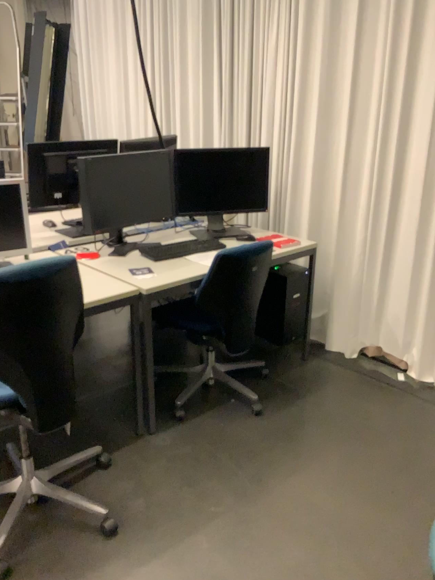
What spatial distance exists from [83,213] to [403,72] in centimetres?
172

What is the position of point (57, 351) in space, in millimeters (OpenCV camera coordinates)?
(-515, 198, 1763)

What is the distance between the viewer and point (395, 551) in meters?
1.92

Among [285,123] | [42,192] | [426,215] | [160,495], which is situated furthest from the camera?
[285,123]

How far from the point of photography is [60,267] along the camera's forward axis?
5.66 ft

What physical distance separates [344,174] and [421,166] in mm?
471

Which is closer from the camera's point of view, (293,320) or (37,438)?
(37,438)

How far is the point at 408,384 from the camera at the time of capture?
10.0 ft

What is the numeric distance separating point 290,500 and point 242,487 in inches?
7.9

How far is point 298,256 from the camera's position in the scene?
3.02 meters

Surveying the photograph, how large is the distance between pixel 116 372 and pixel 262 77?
195 cm

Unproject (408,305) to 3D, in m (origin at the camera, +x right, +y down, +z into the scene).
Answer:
(1.04, 0.08, 2.99)

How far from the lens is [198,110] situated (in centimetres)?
388

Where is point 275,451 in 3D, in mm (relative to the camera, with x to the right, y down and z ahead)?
(259, 723, 2456)

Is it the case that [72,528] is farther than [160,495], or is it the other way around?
[160,495]

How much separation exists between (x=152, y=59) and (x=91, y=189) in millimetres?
1899

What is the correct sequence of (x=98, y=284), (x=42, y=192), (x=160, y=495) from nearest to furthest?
(x=160, y=495) → (x=98, y=284) → (x=42, y=192)

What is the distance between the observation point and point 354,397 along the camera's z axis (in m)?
2.92

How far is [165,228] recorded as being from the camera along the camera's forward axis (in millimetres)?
3207

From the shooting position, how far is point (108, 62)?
4.67 meters

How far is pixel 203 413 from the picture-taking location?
9.07ft

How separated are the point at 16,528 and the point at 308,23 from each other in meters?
2.85

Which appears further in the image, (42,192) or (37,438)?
(42,192)
